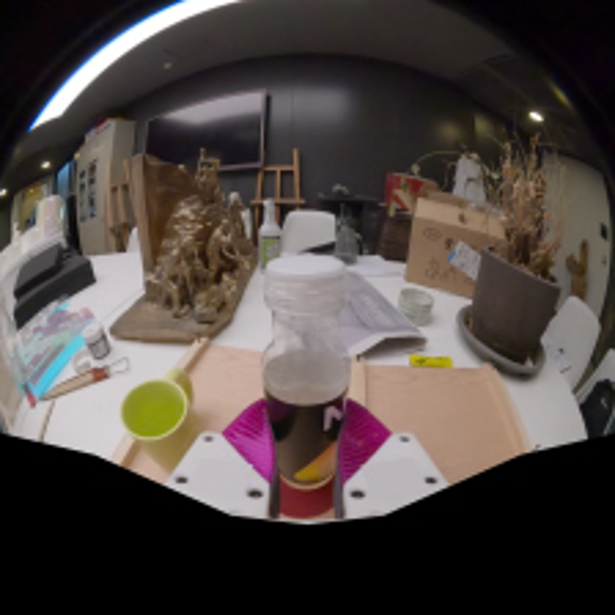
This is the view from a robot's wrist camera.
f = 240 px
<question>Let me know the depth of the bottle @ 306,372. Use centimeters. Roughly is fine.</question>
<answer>Looks like 10 cm.</answer>
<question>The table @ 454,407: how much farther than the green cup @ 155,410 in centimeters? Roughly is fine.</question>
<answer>I'd say 8 cm.</answer>
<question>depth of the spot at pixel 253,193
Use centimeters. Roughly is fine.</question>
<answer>The spot at pixel 253,193 sits about 219 cm away.</answer>
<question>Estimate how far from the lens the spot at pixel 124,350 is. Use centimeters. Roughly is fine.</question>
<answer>I'd estimate 37 cm.</answer>
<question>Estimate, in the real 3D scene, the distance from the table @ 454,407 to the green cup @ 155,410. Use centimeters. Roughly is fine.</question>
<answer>approx 41 cm</answer>
